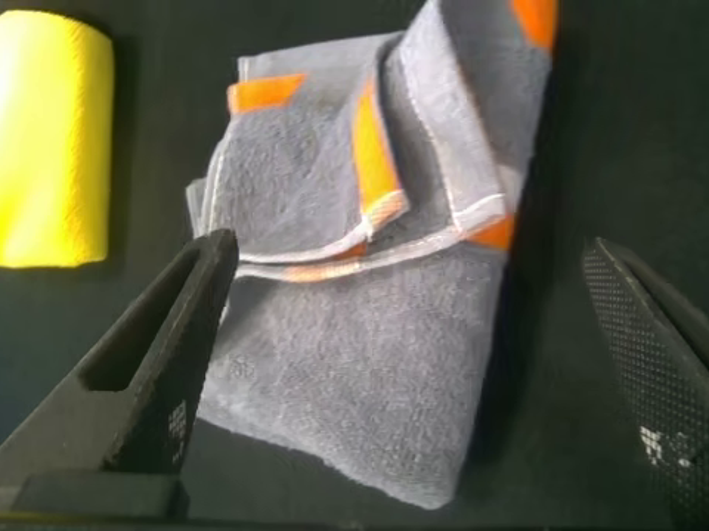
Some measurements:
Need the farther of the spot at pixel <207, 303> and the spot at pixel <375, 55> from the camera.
the spot at pixel <375, 55>
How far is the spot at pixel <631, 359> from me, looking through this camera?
about 10 centimetres
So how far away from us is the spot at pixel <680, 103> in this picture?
about 18 centimetres
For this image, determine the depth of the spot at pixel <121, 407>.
about 8 centimetres
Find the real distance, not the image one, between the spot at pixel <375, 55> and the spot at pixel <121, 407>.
about 18 centimetres
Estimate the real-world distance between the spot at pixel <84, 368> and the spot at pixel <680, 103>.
about 22 centimetres
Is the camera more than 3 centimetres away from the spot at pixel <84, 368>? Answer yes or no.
yes
